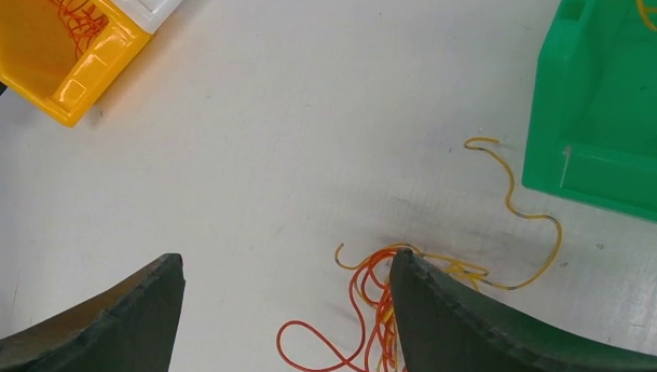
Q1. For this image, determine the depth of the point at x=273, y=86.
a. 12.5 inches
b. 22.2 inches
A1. a

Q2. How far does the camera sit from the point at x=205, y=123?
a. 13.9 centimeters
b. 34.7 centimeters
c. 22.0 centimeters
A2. b

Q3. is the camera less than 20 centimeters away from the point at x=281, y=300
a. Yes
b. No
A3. b

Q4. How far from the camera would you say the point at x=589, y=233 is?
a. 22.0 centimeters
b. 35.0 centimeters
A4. a

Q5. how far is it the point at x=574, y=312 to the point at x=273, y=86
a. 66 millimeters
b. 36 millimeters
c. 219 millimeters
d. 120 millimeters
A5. c

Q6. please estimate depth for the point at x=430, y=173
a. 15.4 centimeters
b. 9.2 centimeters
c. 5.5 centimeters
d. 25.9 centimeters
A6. d

